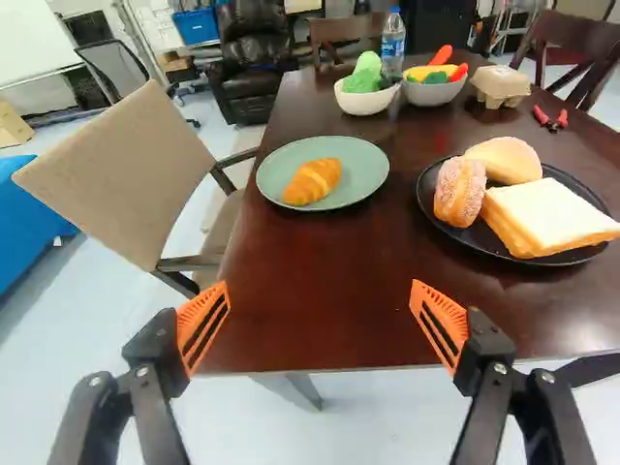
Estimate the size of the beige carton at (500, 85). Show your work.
Actual size ≈ 10.8 cm
Endpoints: (500, 65), (500, 107)
Size in pixels = 107 - 65 = 42 px
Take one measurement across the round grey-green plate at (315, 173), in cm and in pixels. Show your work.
Actual size ≈ 25.4 cm
Endpoints: (256, 173), (387, 173)
Size in pixels = 387 - 256 = 131 px
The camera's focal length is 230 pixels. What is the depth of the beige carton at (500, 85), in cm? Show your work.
Distance from the camera = focal length × actual size / size in pixels = 230 × 10.8 / 42 = 59.1 cm
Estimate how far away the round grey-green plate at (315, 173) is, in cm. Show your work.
Distance from the camera = focal length × actual size / size in pixels = 230 × 25.4 / 131 = 44.6 cm
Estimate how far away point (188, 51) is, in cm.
296.1
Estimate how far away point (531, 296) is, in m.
0.262
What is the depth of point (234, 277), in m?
0.322
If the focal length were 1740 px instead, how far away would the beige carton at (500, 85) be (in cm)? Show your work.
Distance from the camera = focal length × actual size / size in pixels = 1740 × 10.8 / 42 = 447.4 cm
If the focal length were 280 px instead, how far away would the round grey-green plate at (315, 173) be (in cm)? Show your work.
Distance from the camera = focal length × actual size / size in pixels = 280 × 25.4 / 131 = 54.3 cm
